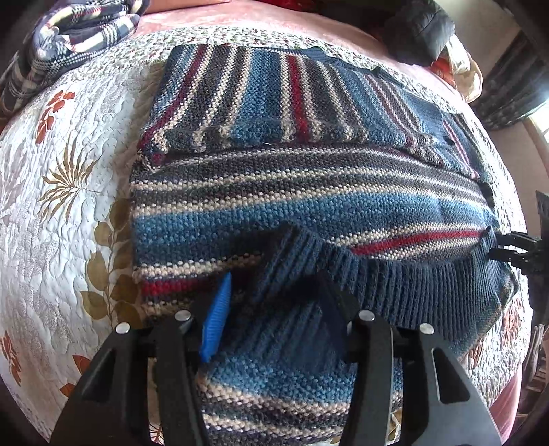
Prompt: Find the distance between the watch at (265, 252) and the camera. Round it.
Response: I can't tell, because I don't see any watch.

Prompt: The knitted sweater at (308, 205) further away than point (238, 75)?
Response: no

